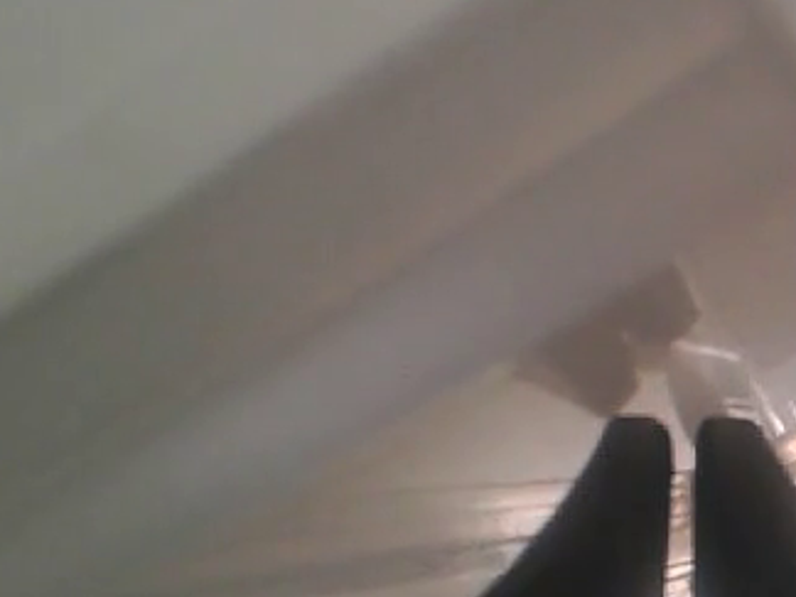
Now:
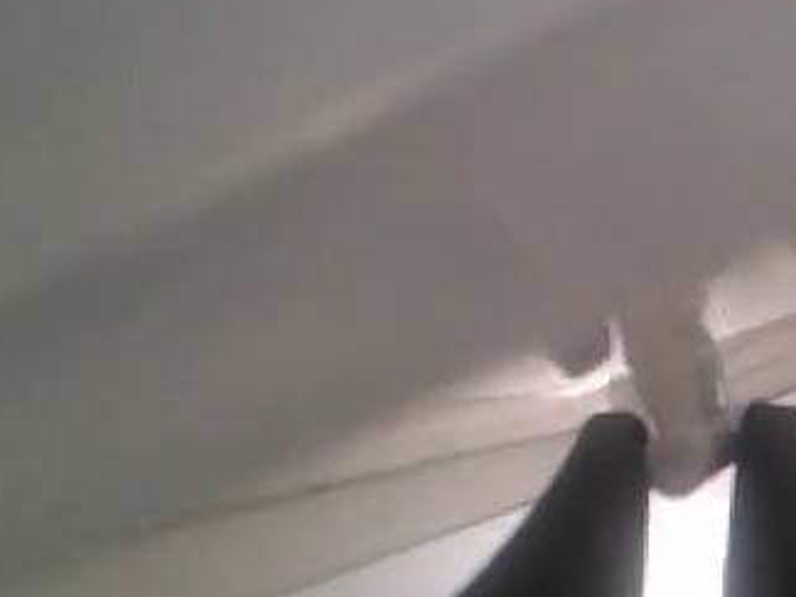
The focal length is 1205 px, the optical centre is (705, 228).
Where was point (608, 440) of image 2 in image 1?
on the gripper
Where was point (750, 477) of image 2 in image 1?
on the gripper
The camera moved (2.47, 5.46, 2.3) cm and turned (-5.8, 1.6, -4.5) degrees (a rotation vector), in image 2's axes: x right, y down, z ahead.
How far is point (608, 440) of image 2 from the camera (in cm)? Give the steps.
In image 1: it moves with the camera, so can't triangulate
Estimated depth ≈ 11.1 cm
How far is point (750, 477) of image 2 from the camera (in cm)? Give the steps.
In image 1: it moves with the camera, so can't triangulate
Estimated depth ≈ 10.4 cm
